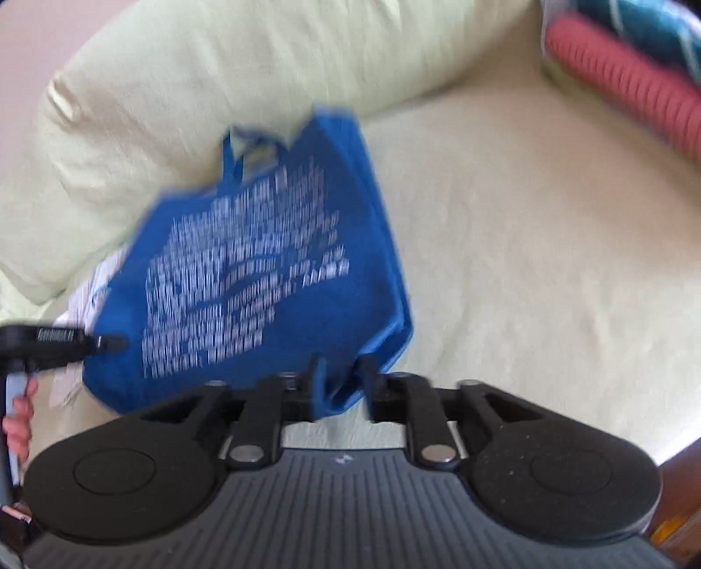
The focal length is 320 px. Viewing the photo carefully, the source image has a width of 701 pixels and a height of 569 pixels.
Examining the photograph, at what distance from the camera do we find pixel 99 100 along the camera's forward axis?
0.418 metres

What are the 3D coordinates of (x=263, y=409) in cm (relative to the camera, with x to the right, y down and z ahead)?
(-2.1, 3.1, 7.3)

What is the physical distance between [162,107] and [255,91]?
0.183 metres

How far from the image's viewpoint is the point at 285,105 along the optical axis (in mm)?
479

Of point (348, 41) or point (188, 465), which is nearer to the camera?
point (188, 465)

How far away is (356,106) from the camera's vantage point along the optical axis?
0.490 meters

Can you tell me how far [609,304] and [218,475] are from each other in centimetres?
21.2

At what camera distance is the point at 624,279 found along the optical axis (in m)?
0.155

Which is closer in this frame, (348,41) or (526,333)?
(526,333)

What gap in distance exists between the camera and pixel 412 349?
0.616 feet

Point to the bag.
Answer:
[254, 272]

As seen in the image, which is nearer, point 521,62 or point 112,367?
point 112,367

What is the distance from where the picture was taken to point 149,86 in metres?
0.422

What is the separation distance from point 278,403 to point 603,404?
161 mm

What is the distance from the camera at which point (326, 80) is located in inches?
17.92

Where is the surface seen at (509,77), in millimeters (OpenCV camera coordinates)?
(286, -361, 437)

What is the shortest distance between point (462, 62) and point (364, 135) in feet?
0.787

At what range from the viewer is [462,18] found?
380mm
